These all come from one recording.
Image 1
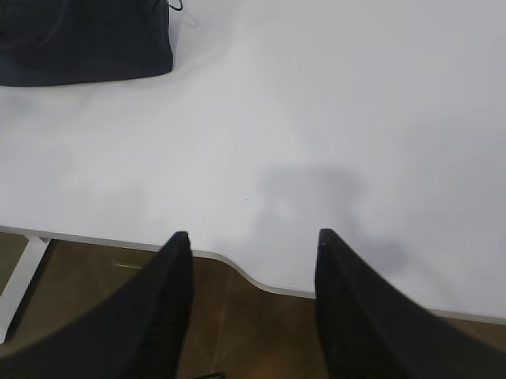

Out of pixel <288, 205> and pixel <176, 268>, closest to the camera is pixel <176, 268>.
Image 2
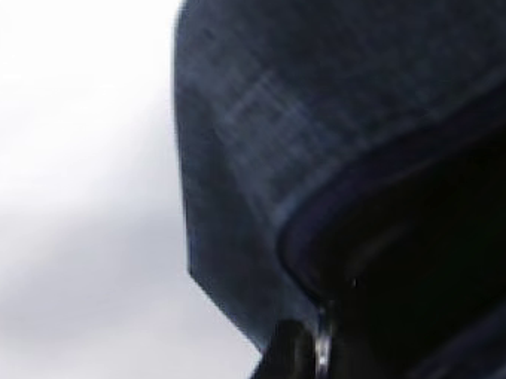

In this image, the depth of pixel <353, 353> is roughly 4.0 in.
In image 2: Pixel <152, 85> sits 15.2 in from the camera.
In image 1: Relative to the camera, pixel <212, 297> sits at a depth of 44.6 in.
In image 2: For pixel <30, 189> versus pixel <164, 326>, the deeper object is pixel <30, 189>.
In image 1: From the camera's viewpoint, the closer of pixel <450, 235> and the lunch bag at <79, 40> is pixel <450, 235>.
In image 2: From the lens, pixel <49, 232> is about 13.9 in away.
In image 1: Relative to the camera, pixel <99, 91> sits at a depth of 19.3 in.
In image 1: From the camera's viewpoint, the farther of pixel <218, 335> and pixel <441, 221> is pixel <218, 335>.
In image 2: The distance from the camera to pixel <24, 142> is 15.4 in.
